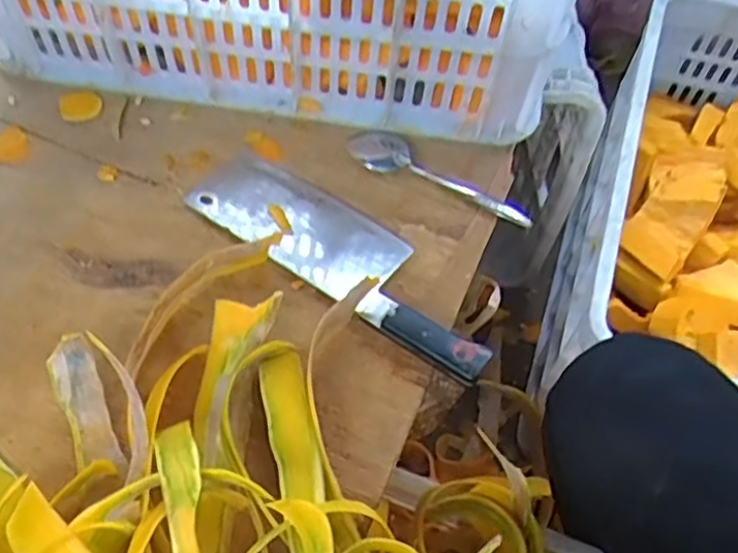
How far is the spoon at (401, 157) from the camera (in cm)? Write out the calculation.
Edge pixels: (347, 146), (527, 215)
Real size parallel to the image plane: about 15.8 cm
Apparent size = sqrt((527 - 347)^2 + (215 - 146)^2) = 193 px
Focal length: about 710 px
Depth = focal length * real size / apparent size = 710 * 15.8 / 193 = 58.1 cm
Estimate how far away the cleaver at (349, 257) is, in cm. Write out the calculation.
Edge pixels: (212, 172), (493, 354)
Real size parallel to the image plane: about 25.3 cm
Apparent size = sqrt((493 - 212)^2 + (354 - 172)^2) = 335 px
Depth = focal length * real size / apparent size = 710 * 25.3 / 335 = 53.6 cm
